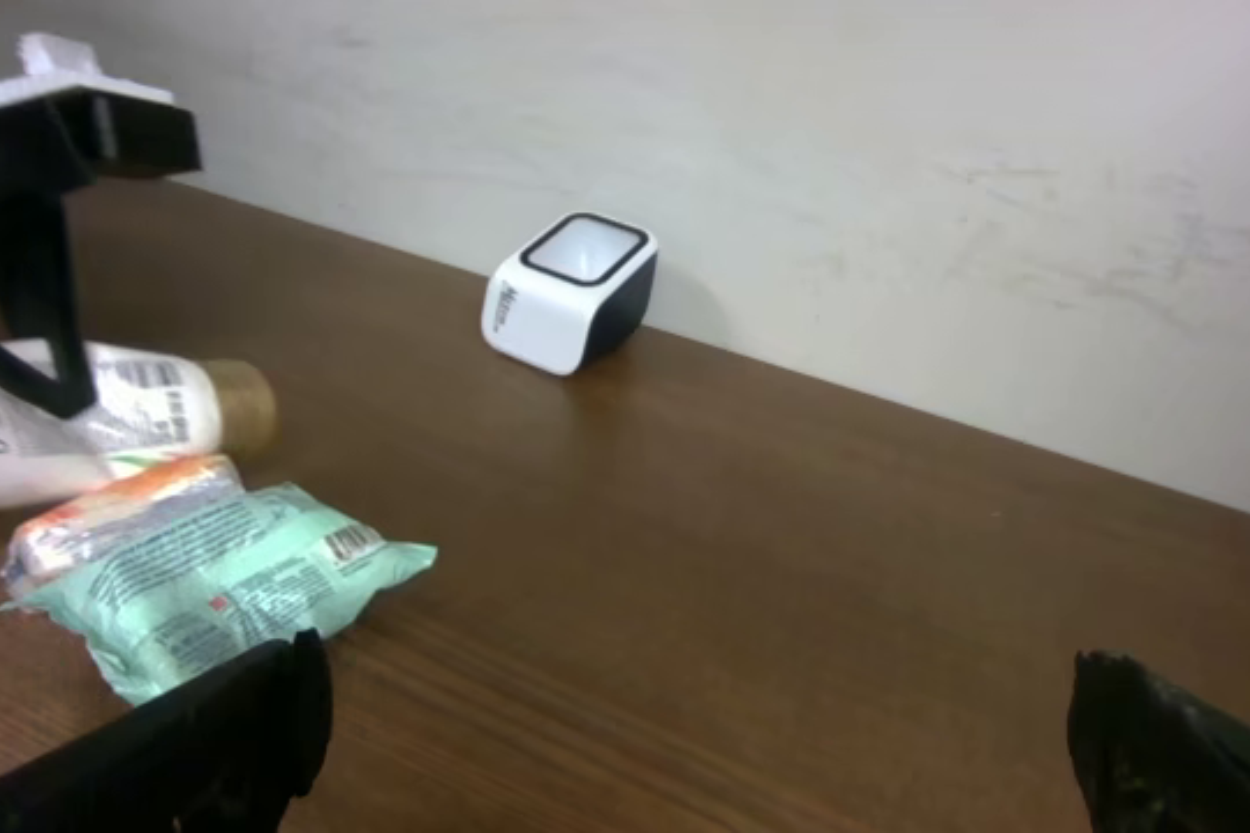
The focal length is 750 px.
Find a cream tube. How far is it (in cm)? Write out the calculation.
Location: (177, 408)
Edges: (95, 342), (115, 477)
Apparent span = sqrt((115 - 95)**2 + (477 - 342)**2) = 136 px
Actual span ~ 5.5 cm
Depth = focal length * actual span / apparent span = 750 * 5.5 / 136 = 30.3 cm
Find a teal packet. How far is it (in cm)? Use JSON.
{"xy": [265, 568], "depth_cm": 27.7}
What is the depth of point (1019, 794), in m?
0.302
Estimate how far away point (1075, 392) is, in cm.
57.7
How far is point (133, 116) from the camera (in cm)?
28.4
